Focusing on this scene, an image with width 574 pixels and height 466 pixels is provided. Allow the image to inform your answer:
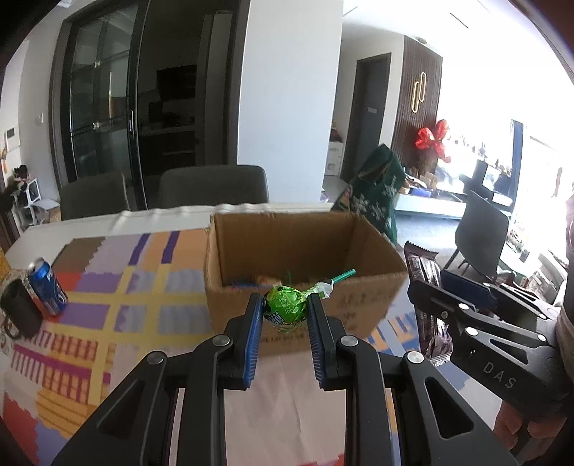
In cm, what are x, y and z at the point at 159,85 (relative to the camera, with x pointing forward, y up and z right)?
(227.9, 238.0, -188.1)

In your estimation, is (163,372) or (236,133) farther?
(236,133)

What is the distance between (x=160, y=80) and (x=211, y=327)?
3645mm

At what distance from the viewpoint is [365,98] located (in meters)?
2.776

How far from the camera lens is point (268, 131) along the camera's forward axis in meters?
1.223

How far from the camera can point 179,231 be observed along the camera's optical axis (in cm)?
52.4

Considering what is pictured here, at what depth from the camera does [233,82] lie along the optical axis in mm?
997

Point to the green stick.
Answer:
[342,275]

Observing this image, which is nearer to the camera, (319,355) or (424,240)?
(319,355)

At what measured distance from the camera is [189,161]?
2891 millimetres

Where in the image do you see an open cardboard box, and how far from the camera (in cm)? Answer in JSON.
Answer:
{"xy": [305, 251], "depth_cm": 35.9}

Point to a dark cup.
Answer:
[21,312]

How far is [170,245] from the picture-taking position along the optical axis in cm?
47.2

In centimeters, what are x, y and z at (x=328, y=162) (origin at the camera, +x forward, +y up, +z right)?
(339.6, 133.8, 71.6)

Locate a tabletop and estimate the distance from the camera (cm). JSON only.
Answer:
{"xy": [136, 286], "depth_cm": 35.2}

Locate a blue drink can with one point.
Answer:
(47, 286)

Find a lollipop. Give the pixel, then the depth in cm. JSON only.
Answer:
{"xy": [285, 305], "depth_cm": 10.6}

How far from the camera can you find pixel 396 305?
1.230ft

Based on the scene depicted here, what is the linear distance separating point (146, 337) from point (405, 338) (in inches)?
16.60

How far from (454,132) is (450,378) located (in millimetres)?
3180

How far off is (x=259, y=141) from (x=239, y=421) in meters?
1.353

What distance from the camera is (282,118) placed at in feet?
3.913

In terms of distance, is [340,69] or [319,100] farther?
[340,69]
